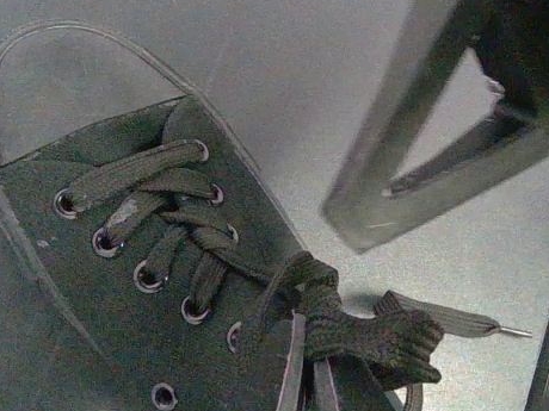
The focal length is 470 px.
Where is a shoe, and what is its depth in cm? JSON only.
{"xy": [137, 211], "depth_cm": 14.1}
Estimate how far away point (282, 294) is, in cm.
12.0
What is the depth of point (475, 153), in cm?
11.7
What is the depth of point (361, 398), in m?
0.061
